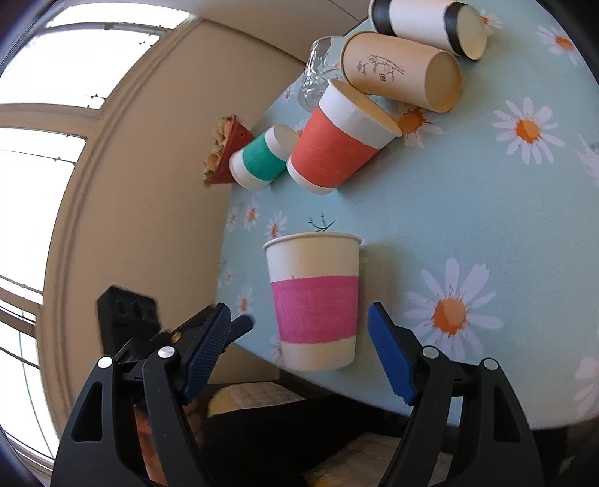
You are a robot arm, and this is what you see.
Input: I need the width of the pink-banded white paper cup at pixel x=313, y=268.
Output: Around 0.059 m.
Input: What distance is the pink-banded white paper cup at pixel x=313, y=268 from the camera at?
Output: Around 0.144 m.
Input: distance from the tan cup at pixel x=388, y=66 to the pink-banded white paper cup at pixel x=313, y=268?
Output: Around 0.155 m.
